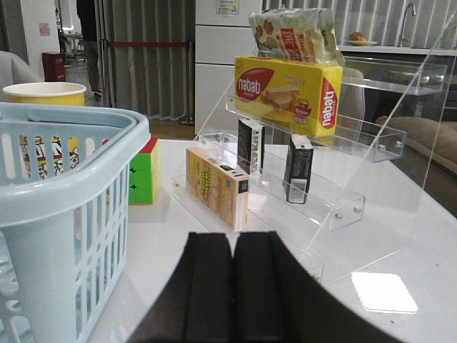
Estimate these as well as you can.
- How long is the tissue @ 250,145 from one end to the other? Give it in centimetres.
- about 8.0 centimetres
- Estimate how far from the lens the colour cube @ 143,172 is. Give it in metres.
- about 0.556 metres
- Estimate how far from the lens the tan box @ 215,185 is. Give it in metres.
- about 0.522 metres
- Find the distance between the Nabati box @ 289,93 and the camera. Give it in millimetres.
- about 484 millimetres
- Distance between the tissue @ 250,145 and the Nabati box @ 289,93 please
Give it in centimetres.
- about 8.9 centimetres
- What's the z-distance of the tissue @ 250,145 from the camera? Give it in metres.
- about 0.500 metres
